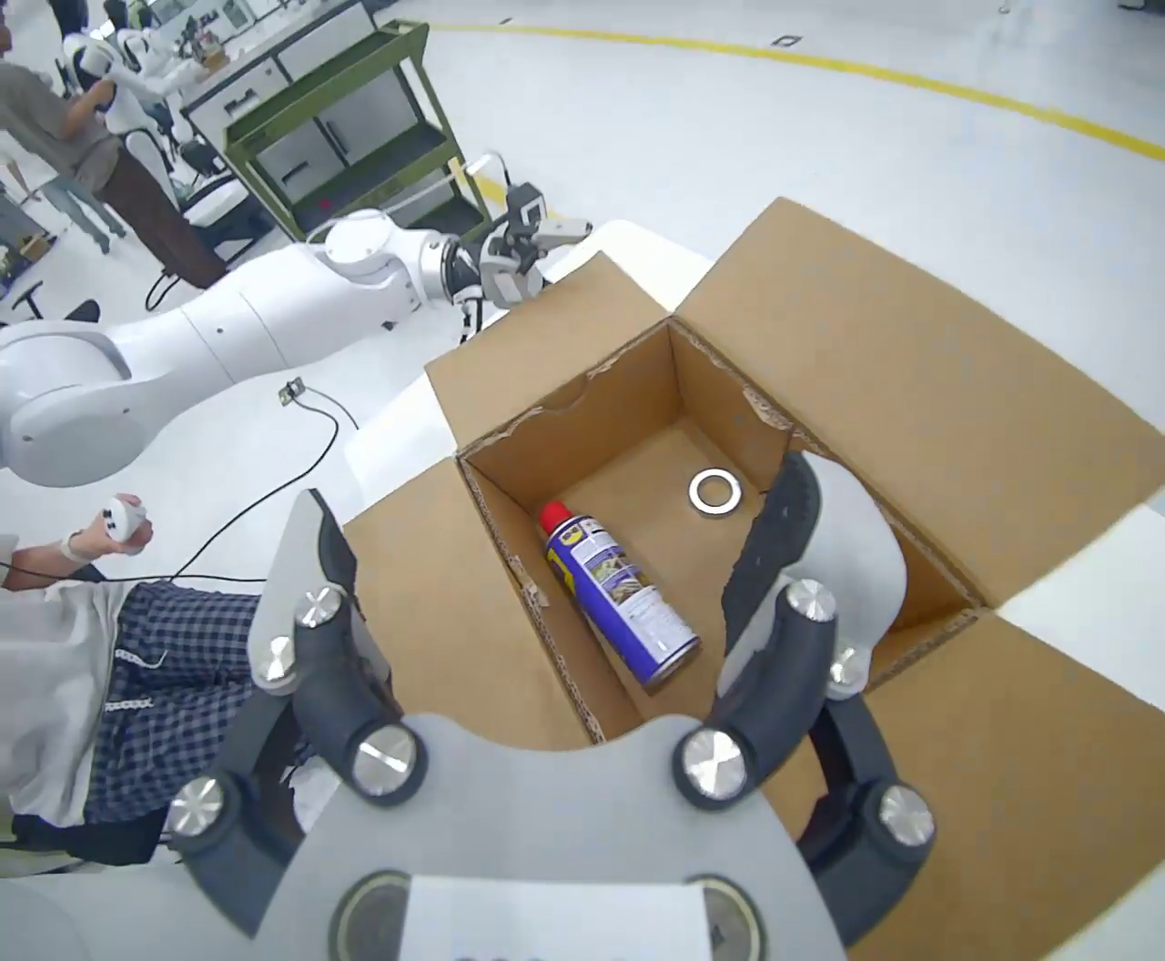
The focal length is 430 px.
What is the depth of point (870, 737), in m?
0.07
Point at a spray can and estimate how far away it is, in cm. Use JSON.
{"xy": [619, 605], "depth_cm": 37.7}
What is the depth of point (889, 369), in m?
0.27
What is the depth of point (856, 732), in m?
0.07
